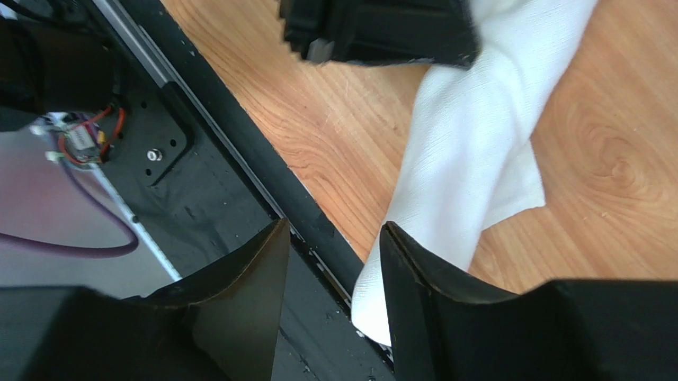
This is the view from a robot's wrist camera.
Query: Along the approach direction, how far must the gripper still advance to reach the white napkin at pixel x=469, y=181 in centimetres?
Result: 4.4
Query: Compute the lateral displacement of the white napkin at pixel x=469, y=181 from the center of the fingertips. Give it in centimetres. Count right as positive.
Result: 7.7
